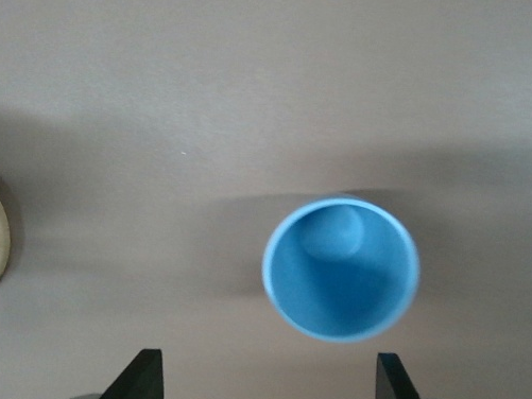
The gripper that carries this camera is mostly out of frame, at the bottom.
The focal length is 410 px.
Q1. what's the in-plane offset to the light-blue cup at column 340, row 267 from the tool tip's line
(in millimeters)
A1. 44 millimetres to the right, then 17 millimetres up.

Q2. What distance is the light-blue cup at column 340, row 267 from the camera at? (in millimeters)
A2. Approximately 308 millimetres.

